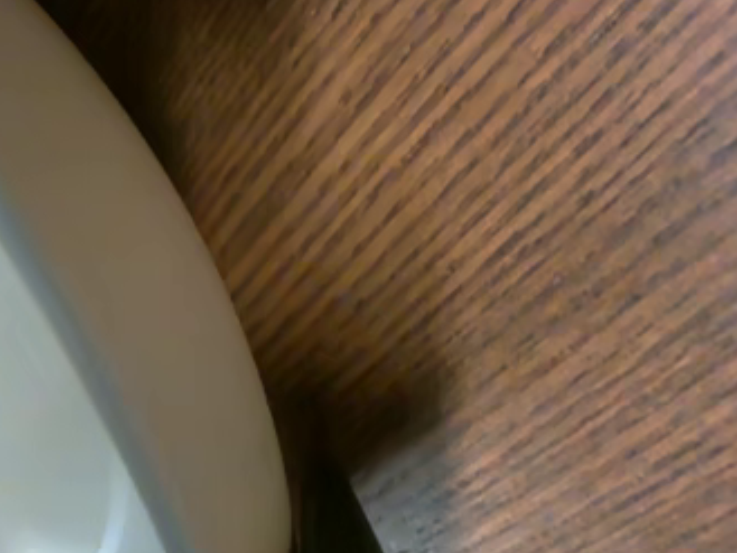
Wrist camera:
The depth at the spot at pixel <565, 507> is 10 centimetres.
The spot at pixel <565, 507> and the spot at pixel <509, 442> sit about 1 centimetre from each other.
The distance of the spot at pixel <525, 25> from the spot at pixel <252, 191> is about 4 centimetres.
Depth-wise, the spot at pixel <5, 549> exceeds the spot at pixel <509, 442> by 3 centimetres.
The camera is separated from the spot at pixel <462, 444> by 10 centimetres.
The spot at pixel <252, 191> sits 9 centimetres from the camera.
The image puts the spot at pixel <644, 327> at a depth of 8 centimetres.
In camera coordinates, the spot at pixel <525, 25> has a depth of 8 centimetres.
